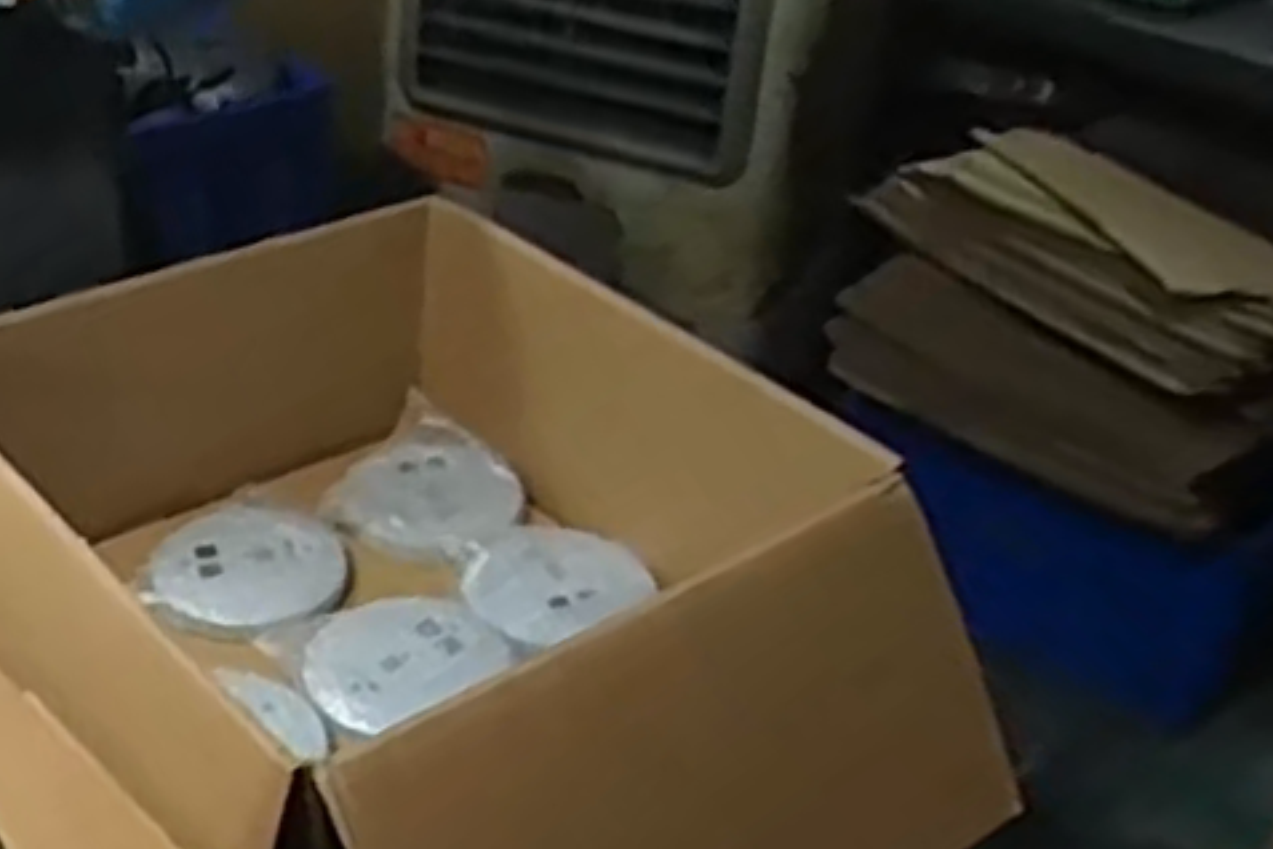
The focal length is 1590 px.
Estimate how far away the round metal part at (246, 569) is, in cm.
114.0
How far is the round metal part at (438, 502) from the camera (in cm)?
122.4
